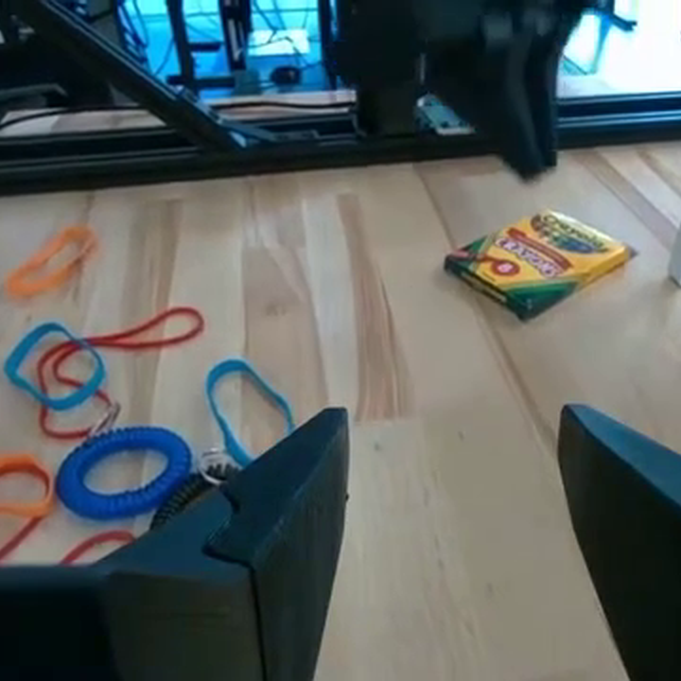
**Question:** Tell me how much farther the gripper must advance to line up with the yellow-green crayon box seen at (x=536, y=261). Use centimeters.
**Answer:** 28.3 cm.

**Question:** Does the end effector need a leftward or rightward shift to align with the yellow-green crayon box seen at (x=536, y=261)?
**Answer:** Right.

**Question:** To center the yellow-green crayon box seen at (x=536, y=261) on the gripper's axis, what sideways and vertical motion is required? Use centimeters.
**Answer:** Right by 7.0 cm, then down by 3.6 cm.

